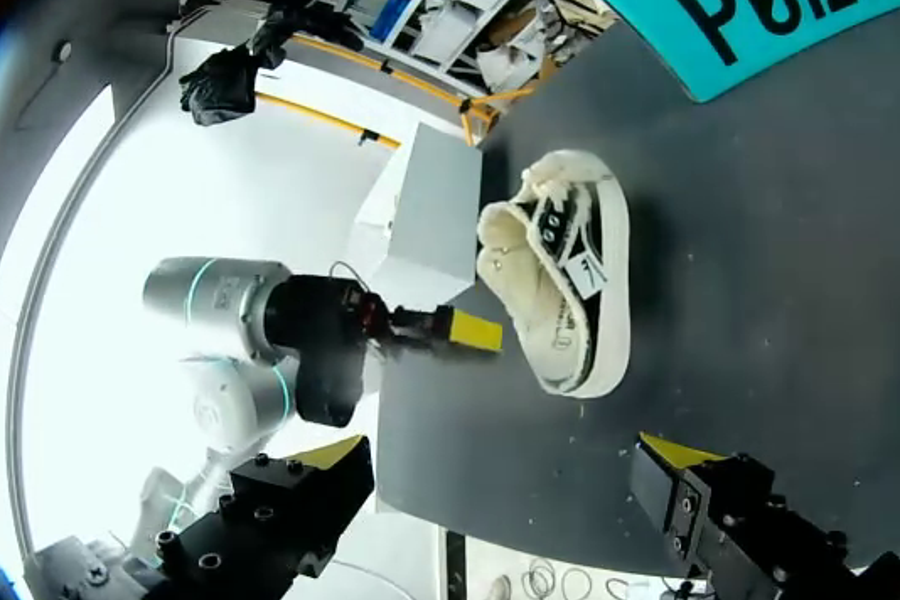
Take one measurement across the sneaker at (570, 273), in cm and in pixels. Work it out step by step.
Actual size: about 13.1 cm
Edge pixels: (479, 275), (627, 273)
Apparent size = sqrt((627 - 479)^2 + (275 - 273)^2) = 148 px
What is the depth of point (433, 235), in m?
0.51
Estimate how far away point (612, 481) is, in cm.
26.4
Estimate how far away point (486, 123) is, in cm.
211.4
